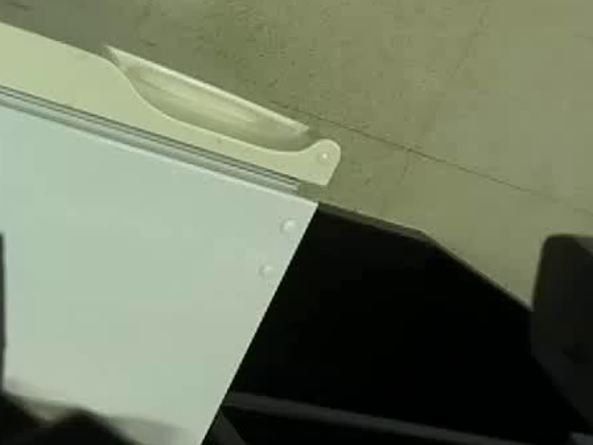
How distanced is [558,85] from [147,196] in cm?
150.7

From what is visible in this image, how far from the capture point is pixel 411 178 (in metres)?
1.929

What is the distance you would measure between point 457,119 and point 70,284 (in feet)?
4.513

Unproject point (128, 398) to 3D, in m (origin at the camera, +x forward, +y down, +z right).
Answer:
(0.707, 0.129, -0.122)

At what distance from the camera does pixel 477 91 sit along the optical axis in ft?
6.292

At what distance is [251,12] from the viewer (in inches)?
63.89

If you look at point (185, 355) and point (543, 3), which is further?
point (543, 3)

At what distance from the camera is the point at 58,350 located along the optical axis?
66.2 centimetres

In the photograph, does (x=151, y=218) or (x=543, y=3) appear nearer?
(x=151, y=218)

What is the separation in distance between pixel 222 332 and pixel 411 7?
117.5cm

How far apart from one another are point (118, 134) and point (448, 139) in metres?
1.378

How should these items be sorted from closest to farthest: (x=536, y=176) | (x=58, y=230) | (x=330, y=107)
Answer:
1. (x=58, y=230)
2. (x=330, y=107)
3. (x=536, y=176)

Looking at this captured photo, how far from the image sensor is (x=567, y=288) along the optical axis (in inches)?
6.49

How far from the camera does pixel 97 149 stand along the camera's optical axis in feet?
2.000

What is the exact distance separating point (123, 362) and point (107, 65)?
0.226 m

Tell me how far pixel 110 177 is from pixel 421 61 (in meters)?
1.281

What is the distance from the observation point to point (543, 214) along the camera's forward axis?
212.9cm

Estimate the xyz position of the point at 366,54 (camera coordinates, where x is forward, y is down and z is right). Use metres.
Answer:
(1.765, -0.298, 0.119)

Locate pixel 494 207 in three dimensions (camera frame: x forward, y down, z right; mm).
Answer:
(2058, -32, 381)

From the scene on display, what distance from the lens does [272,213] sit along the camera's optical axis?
0.692 metres

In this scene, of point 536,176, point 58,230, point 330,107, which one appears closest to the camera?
point 58,230

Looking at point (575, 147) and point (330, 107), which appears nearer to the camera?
point (330, 107)

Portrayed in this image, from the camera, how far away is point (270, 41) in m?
1.661
